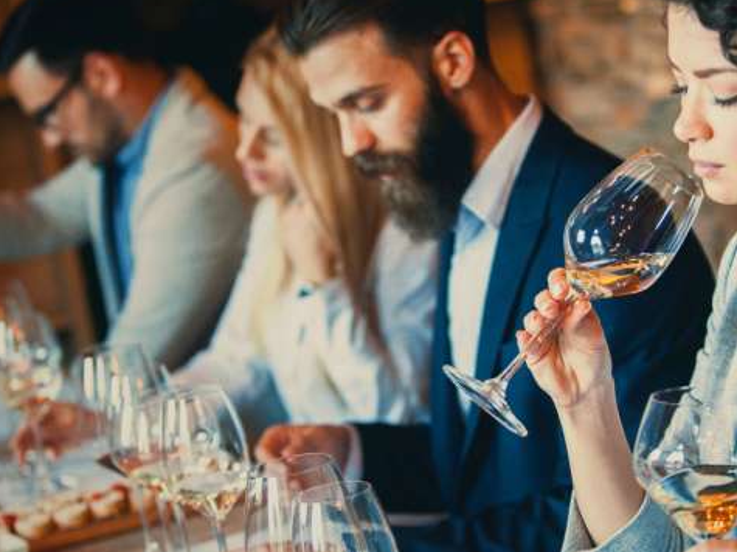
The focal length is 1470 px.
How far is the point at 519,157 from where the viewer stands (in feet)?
7.40

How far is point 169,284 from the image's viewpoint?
11.6 ft

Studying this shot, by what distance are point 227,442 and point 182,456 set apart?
58mm

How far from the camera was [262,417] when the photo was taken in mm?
2972

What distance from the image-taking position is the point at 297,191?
9.57ft

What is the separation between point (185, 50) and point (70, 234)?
0.75 metres

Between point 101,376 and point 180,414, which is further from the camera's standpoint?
point 101,376

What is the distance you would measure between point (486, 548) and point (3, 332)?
1.10 metres

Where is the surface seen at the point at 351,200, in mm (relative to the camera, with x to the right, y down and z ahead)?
(-32, -144, 2820)

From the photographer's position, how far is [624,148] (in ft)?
17.3

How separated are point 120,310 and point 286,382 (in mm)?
1331

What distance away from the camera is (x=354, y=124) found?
7.61ft

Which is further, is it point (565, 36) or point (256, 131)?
point (565, 36)

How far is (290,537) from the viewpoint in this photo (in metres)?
1.23

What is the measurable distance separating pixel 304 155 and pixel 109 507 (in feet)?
3.07

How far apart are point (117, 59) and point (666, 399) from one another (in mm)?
2714

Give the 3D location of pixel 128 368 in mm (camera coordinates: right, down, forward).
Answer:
(-329, 126, 2033)

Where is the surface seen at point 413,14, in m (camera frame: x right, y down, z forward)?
(0.07, -0.41, 2.29)

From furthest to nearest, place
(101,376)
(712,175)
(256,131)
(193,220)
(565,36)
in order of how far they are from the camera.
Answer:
(565,36)
(193,220)
(256,131)
(101,376)
(712,175)

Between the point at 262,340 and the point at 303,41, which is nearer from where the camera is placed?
the point at 303,41

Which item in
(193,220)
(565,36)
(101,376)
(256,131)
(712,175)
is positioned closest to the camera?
(712,175)

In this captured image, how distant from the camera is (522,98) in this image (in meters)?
2.34

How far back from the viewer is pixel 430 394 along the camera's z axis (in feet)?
7.91
